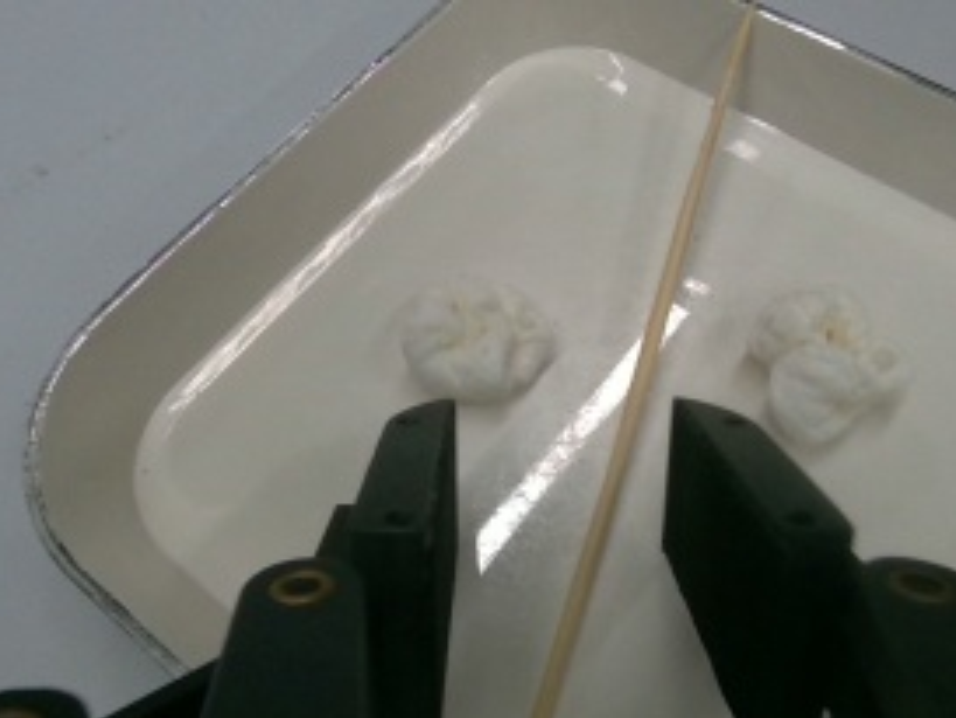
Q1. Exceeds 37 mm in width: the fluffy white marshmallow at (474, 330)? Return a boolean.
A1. false

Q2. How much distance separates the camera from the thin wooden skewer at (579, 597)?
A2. ~11.6 cm

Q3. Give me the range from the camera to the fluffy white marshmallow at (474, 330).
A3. ~12.4 cm

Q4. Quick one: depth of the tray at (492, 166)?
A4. ~15.1 cm

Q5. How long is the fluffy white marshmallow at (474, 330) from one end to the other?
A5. ~2.6 cm

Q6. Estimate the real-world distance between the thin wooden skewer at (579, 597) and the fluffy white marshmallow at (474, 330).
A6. ~4.5 cm

